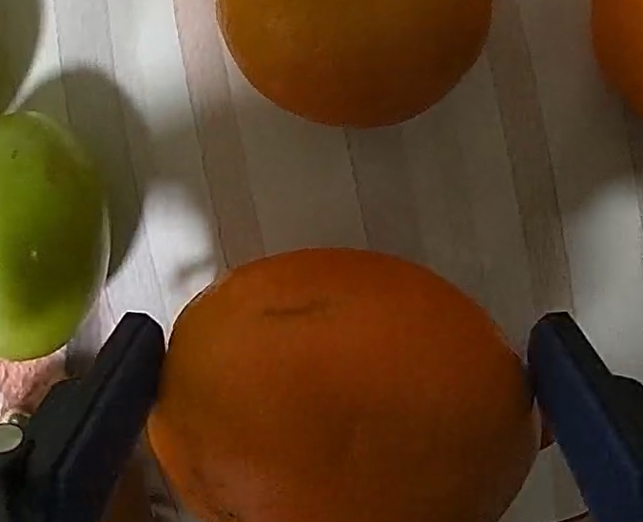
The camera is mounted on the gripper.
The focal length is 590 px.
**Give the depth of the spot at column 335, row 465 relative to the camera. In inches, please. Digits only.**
3.5

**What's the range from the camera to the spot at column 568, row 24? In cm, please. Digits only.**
12.1

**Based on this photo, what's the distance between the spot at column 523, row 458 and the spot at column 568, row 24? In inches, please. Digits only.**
3.8

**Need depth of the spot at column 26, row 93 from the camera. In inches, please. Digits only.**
4.9

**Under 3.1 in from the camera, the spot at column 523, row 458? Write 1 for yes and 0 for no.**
0

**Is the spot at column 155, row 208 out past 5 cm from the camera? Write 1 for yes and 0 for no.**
1

